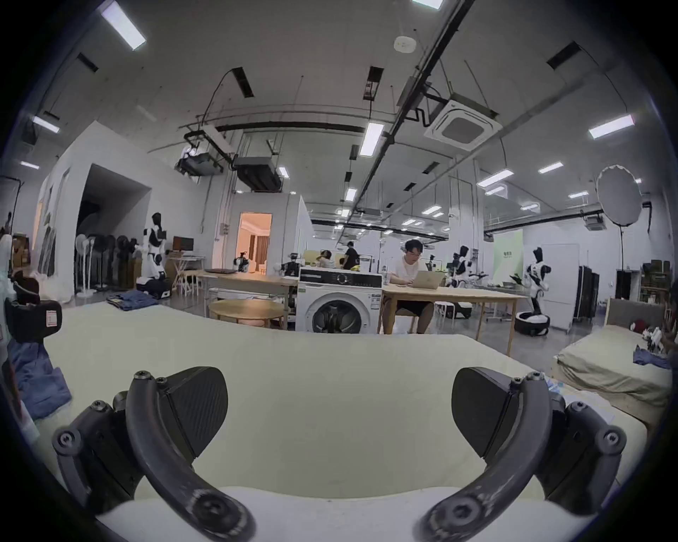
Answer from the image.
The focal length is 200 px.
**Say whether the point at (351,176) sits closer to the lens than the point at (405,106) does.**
No

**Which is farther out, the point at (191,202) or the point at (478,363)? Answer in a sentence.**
Between the point at (191,202) and the point at (478,363), the one lying at greater depth is the point at (191,202).

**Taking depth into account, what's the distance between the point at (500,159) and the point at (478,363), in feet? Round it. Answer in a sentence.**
The direct distance between the point at (500,159) and the point at (478,363) works out to 25 feet.

